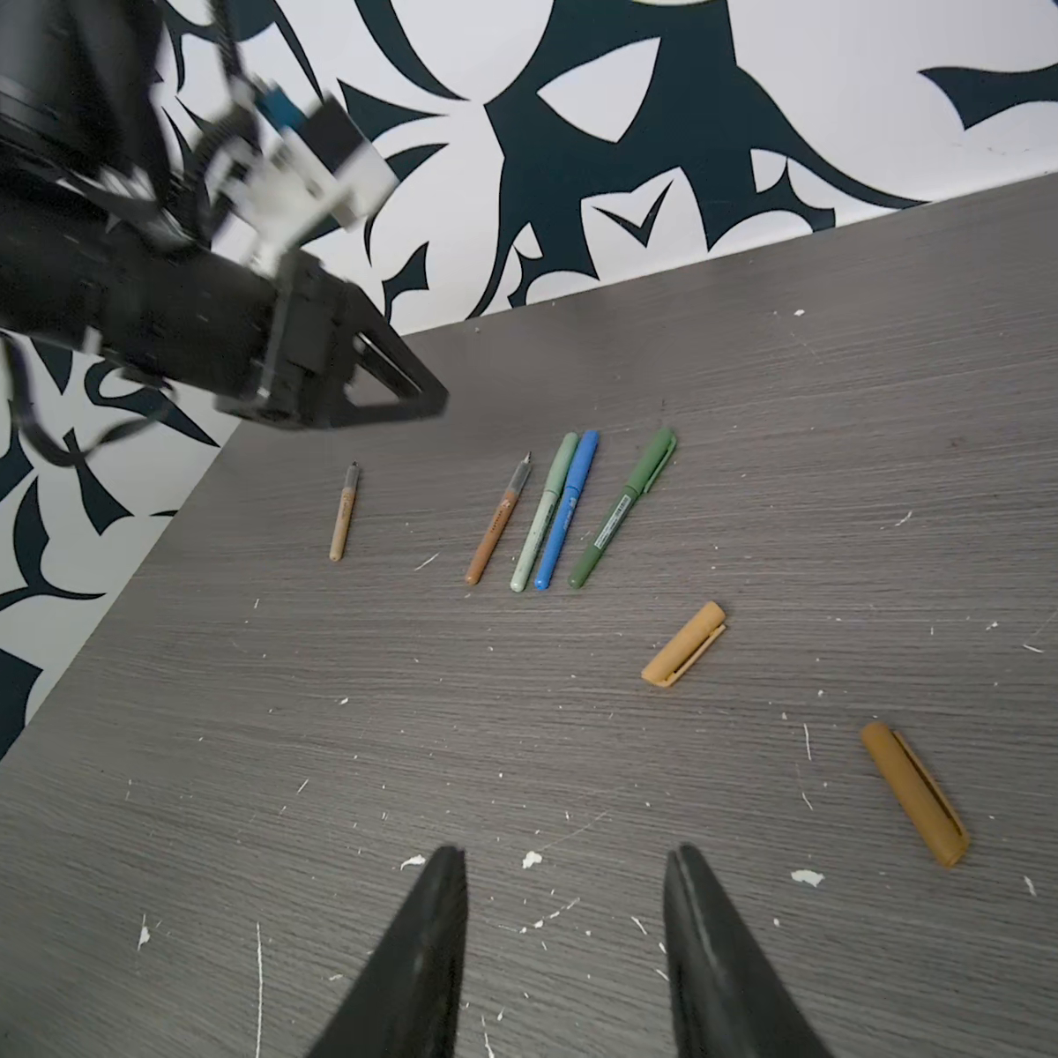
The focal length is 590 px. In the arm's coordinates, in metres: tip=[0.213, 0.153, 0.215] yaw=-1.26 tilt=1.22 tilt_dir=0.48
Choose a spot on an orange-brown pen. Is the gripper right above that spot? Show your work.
Orange-brown pen: pixel (520, 475)
Where the gripper would land: (781, 1000)
Error right in the picture ~ -0.129 m
Error up in the picture ~ 0.335 m
Picture right, in the arm's axes = (cos(yaw), sin(yaw)) = (cos(-1.26), sin(-1.26)) = (0.306, -0.952)
Picture up, in the arm's axes = (-sin(yaw), cos(yaw)) = (0.952, 0.306)
Move = error right * picture right + error up * picture up = -0.129 * (0.306, -0.952) + 0.335 * (0.952, 0.306) = (0.279, 0.225) m
Goal = tip + move = (0.213, 0.153) + (0.279, 0.225) = (0.492, 0.378) m
Length of the move = sqrt(0.279**2 + 0.225**2) = 0.358 m
Lined up (within 0.02 m)? 0.358 >= 0.02, so no
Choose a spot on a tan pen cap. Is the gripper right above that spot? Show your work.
Tan pen cap: pixel (703, 629)
Where the gripper would land: (781, 1000)
Error right in the picture ~ -0.004 m
Error up in the picture ~ 0.161 m
Picture right, in the arm's axes = (cos(yaw), sin(yaw)) = (cos(-1.26), sin(-1.26)) = (0.306, -0.952)
Picture up, in the arm's axes = (-sin(yaw), cos(yaw)) = (0.952, 0.306)
Move = error right * picture right + error up * picture up = -0.004 * (0.306, -0.952) + 0.161 * (0.952, 0.306) = (0.152, 0.053) m
Goal = tip + move = (0.213, 0.153) + (0.152, 0.053) = (0.365, 0.206) m
Length of the move = sqrt(0.152**2 + 0.053**2) = 0.161 m
Lined up (within 0.02 m)? 0.161 >= 0.02, so no
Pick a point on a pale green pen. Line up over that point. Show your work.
Pale green pen: pixel (567, 446)
Where the gripper would land: (781, 1000)
Error right in the picture ~ -0.085 m
Error up in the picture ~ 0.347 m
Picture right, in the arm's axes = (cos(yaw), sin(yaw)) = (cos(-1.26), sin(-1.26)) = (0.306, -0.952)
Picture up, in the arm's axes = (-sin(yaw), cos(yaw)) = (0.952, 0.306)
Move = error right * picture right + error up * picture up = -0.085 * (0.306, -0.952) + 0.347 * (0.952, 0.306) = (0.304, 0.187) m
Goal = tip + move = (0.213, 0.153) + (0.304, 0.187) = (0.517, 0.340) m
Length of the move = sqrt(0.304**2 + 0.187**2) = 0.357 m
Lined up already (within 0.02 m)? 0.357 >= 0.02, so no
